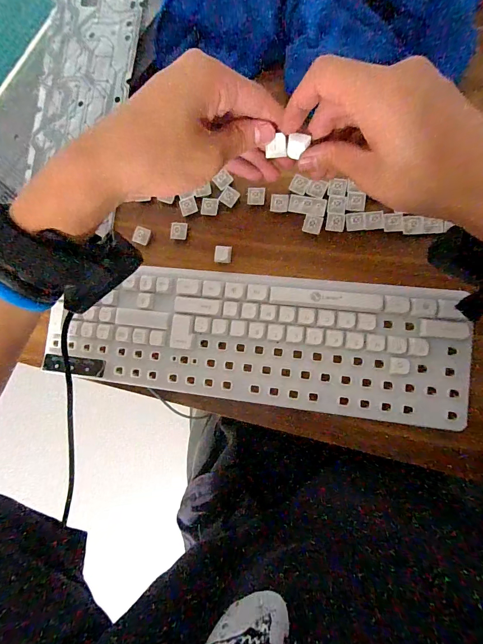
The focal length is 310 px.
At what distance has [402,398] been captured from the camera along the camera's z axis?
11.41 inches

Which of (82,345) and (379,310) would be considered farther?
(82,345)

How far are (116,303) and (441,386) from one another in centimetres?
32.9

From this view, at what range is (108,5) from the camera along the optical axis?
352mm

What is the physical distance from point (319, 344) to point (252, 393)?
82 millimetres

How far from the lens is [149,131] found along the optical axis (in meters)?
0.180

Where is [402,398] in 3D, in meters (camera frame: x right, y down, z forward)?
(0.148, 0.071, 0.290)

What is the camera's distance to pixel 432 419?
0.284 metres

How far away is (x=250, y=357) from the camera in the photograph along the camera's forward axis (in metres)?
0.315

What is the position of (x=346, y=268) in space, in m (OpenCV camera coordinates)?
(0.109, -0.056, 0.327)

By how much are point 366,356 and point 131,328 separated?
0.239m

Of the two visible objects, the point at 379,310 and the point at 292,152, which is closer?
the point at 292,152

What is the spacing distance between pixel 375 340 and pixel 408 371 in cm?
4.1

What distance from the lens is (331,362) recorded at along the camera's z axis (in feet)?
0.989

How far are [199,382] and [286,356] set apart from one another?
0.302 feet

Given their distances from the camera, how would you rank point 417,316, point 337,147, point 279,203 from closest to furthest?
point 337,147 → point 417,316 → point 279,203

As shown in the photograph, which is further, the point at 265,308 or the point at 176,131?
the point at 265,308

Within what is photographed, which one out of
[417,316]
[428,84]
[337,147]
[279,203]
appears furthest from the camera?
[279,203]

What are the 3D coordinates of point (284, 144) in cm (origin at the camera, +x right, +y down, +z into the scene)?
(3.4, -13.9, 24.5)

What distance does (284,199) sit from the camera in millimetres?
318

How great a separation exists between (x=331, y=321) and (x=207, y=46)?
321 mm

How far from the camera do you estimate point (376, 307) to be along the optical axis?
0.966 ft

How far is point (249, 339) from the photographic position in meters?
0.316
